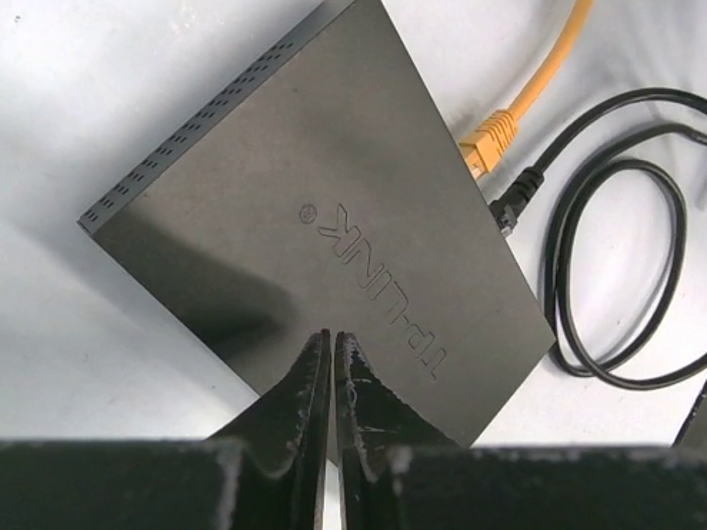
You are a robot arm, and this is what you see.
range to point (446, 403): 20.8 centimeters
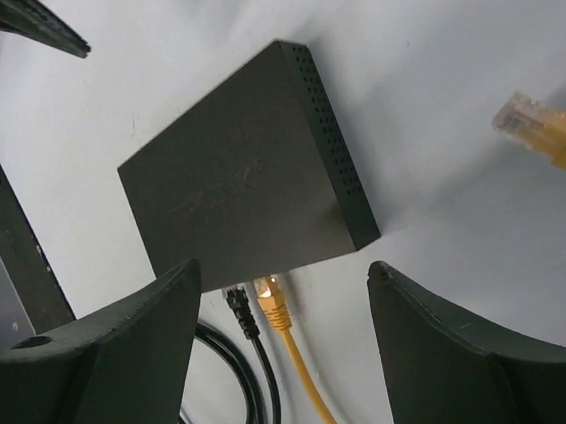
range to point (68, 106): 35.9 centimeters
